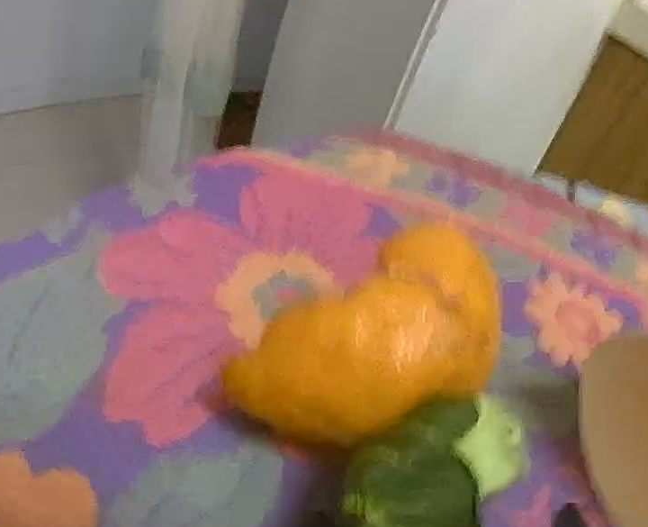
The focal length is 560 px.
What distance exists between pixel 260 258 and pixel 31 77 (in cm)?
173.1

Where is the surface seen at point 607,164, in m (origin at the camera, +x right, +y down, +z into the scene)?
(0.330, -0.133, 0.602)

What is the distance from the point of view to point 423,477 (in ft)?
0.348

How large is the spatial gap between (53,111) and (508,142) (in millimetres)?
1511

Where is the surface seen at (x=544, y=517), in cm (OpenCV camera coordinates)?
(6.0, 7.0, 13.3)

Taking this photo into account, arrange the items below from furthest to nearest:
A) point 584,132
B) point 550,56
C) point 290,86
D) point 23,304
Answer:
point 290,86 → point 584,132 → point 550,56 → point 23,304

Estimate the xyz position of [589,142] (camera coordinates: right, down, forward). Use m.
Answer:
(0.315, -0.163, 0.623)

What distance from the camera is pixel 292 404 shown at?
4.75 inches

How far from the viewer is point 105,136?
1525 millimetres

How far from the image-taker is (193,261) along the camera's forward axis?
188mm

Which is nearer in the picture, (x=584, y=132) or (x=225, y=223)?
(x=225, y=223)

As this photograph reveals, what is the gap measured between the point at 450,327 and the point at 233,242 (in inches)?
3.97

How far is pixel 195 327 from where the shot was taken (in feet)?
0.544

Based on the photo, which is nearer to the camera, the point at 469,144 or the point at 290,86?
the point at 469,144

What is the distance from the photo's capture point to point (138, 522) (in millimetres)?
116

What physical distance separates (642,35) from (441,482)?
2.019 ft

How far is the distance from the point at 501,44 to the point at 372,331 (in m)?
0.507

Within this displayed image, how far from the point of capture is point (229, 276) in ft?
0.608

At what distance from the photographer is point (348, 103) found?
0.620 metres

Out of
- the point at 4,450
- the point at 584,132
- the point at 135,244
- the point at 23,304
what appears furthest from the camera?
the point at 584,132

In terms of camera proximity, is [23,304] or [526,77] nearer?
[23,304]

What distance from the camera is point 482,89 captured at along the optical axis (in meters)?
0.566

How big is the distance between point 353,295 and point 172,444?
6.1 centimetres
